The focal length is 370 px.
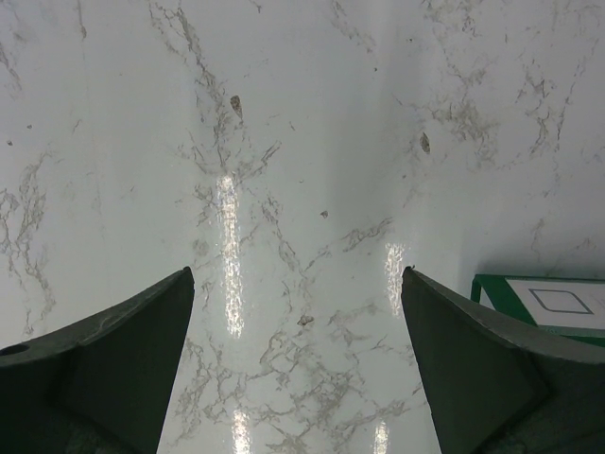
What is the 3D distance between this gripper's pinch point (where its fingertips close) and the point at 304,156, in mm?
125

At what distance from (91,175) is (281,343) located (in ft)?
0.635

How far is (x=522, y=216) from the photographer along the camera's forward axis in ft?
0.785

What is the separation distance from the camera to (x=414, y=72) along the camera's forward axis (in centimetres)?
23.1

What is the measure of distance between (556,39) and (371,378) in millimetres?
254

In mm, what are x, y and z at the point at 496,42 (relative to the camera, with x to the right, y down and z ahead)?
(119, -112, 221)

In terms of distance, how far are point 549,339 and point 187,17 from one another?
0.877 feet

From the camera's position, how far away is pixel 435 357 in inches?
4.45

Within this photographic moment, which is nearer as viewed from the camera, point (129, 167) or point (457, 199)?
point (457, 199)

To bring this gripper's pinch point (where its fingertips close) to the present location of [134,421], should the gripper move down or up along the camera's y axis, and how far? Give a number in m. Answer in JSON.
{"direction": "down", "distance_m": 0.031}

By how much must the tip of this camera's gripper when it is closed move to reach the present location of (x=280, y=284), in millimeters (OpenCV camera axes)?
(-13, 21, 125)

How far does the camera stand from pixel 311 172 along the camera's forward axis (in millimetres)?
254

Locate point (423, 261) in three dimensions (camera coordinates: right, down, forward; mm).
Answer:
(85, 23, 255)

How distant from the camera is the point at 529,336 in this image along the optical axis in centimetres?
8.2

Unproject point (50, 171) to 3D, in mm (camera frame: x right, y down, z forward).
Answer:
(-194, -43, 284)

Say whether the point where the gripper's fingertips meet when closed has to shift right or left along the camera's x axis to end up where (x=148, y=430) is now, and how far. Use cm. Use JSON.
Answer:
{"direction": "left", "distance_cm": 4.2}

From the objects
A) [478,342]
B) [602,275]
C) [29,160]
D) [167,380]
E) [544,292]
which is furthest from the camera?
[29,160]

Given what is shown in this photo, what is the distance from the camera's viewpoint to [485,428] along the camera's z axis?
83 millimetres

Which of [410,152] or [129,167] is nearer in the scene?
[410,152]

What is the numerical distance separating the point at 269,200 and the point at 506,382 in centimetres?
20.5

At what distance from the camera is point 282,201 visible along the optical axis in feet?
0.857

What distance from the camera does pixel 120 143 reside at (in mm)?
270

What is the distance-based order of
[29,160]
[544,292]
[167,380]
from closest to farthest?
[167,380], [544,292], [29,160]

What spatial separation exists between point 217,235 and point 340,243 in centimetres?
9.0

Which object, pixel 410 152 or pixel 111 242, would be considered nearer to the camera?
pixel 410 152

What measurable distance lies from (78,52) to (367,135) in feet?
0.699

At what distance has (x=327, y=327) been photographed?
0.904ft
